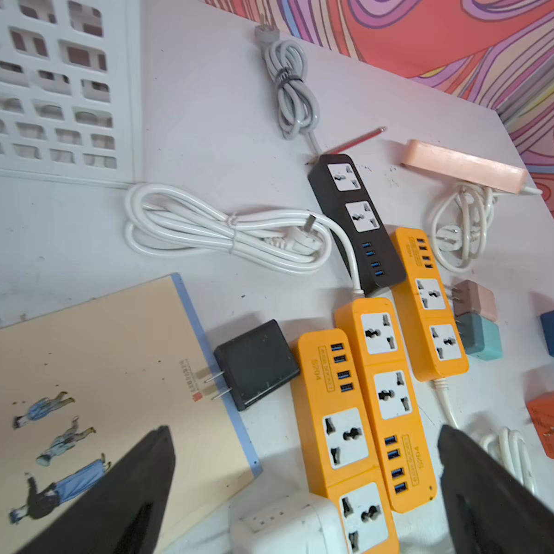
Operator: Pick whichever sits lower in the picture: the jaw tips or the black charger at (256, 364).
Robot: the jaw tips
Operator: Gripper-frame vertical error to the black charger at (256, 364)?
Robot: down: 0.077 m
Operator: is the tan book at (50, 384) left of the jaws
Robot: yes
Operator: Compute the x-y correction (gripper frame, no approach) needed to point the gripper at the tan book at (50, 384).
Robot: left: 0.163 m, down: 0.061 m
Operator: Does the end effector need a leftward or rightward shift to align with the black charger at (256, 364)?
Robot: left
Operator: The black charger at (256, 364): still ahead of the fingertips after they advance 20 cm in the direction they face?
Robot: no
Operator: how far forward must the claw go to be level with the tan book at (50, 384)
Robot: roughly 0.085 m
